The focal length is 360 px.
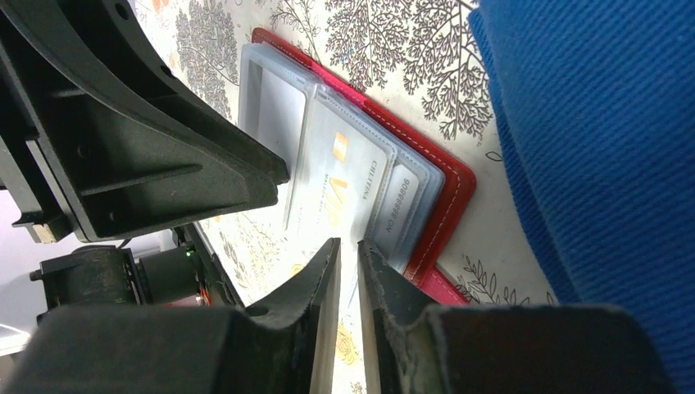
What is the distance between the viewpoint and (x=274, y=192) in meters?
0.16

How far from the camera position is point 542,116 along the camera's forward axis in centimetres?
6.7

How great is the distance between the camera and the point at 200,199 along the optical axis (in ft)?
0.53

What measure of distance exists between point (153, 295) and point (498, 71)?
1.389 ft

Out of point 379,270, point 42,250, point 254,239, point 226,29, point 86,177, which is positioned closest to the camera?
point 379,270

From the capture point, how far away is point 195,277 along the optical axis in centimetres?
41.4

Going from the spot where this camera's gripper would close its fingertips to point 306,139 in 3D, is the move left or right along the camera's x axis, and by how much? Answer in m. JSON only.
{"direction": "left", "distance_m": 0.021}

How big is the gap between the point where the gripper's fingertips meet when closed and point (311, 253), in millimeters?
64

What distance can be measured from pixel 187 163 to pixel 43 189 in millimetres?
60

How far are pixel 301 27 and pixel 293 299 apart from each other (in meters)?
0.14

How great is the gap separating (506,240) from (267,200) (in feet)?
0.34

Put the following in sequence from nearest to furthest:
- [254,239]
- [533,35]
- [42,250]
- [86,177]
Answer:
[533,35] < [86,177] < [254,239] < [42,250]

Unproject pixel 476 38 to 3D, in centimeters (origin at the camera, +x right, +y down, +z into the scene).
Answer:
(3.4, -4.4, 9.5)

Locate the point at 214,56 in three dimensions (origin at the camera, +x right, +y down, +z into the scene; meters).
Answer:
(-0.106, -0.112, 0.273)

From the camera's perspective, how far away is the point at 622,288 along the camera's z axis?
2.47 inches

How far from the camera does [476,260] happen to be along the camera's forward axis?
120 mm

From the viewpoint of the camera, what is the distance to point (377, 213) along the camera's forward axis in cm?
14.7

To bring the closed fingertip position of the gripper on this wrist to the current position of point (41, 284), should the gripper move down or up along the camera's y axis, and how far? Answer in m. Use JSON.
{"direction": "down", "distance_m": 0.061}

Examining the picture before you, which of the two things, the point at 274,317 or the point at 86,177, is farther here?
the point at 86,177

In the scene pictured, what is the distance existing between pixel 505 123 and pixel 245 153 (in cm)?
12.9

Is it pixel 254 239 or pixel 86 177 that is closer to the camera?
pixel 86 177

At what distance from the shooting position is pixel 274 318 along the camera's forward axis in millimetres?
67

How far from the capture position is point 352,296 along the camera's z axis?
186mm

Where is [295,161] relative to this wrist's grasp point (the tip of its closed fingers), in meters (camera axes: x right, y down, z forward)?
(-0.028, -0.039, 0.038)

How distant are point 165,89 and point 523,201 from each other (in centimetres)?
16.3

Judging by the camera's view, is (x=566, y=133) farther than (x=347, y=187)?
No

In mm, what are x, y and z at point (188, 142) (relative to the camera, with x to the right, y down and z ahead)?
(-68, -25, 148)
